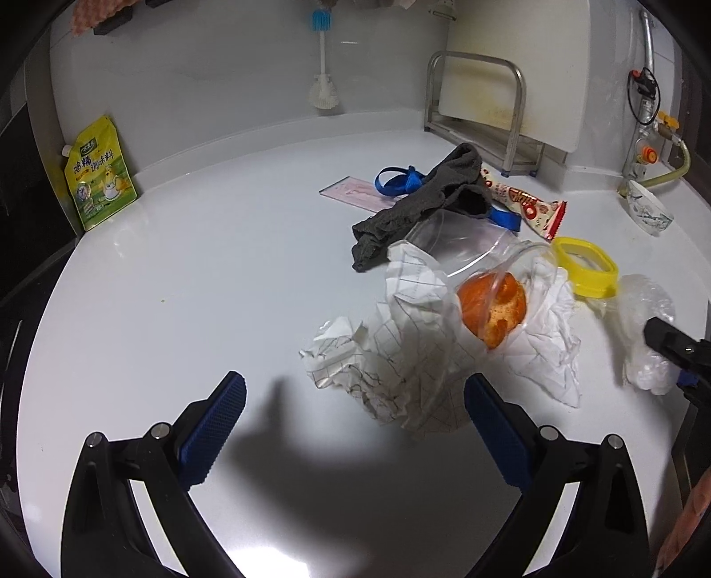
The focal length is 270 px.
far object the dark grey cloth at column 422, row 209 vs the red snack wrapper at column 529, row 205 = The red snack wrapper.
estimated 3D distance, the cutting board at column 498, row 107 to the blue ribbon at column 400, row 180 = 22.1cm.
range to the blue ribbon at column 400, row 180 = 23.2cm.
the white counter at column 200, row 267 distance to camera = 20.1cm.
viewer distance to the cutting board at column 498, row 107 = 26.7cm.
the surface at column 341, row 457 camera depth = 11.3cm.
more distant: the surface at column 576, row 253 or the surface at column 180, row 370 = The surface at column 576, row 253.
